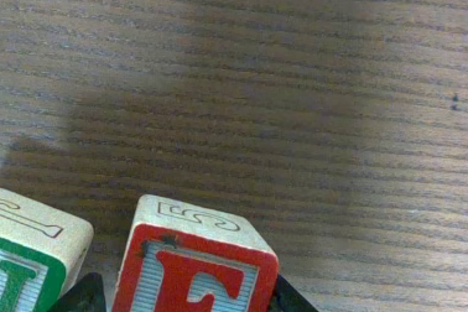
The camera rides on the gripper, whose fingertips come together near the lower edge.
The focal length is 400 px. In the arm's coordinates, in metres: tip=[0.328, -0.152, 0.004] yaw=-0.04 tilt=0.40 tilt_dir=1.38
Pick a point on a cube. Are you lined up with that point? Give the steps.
Cube: at (198, 268)
Where the gripper would land: (175, 297)
Error right in the image ≈ 0.003 m
Error up in the image ≈ 0.013 m
Image right, in the arm's axes = (cos(yaw), sin(yaw)) = (cos(-0.04), sin(-0.04)) = (0.999, -0.040)
Image up, in the arm's axes = (-sin(yaw), cos(yaw)) = (0.040, 0.999)
Move = error right × image right + error up × image up = 0.003 × (0.999, -0.040) + 0.013 × (0.040, 0.999) = (0.004, 0.013) m
Goal = tip + move = (0.328, -0.152) + (0.004, 0.013) = (0.332, -0.139) m
Length of the move = √(0.004² + 0.013²) = 0.014 m
Lined up (within 0.02 m)? 0.014 < 0.02, so yes
